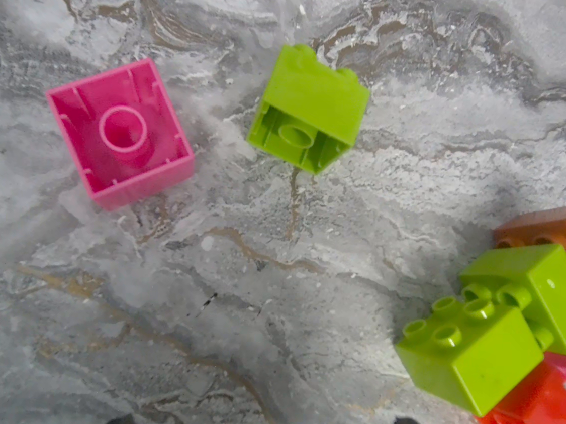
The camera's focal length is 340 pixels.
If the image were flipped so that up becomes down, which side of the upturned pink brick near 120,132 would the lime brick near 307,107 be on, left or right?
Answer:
right
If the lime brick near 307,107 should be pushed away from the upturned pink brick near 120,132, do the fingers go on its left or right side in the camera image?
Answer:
left
